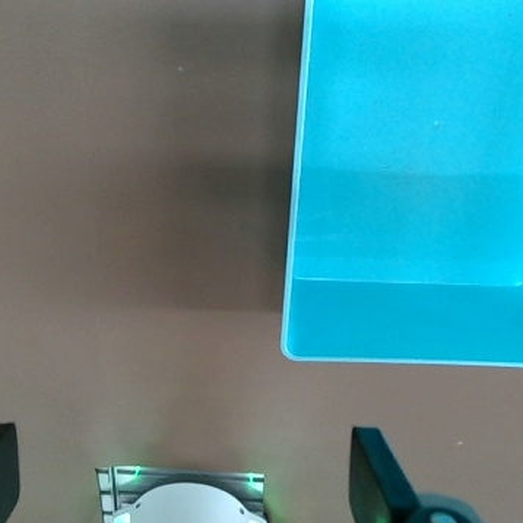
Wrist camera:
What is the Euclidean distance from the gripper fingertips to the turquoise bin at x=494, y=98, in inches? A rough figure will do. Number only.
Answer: 15
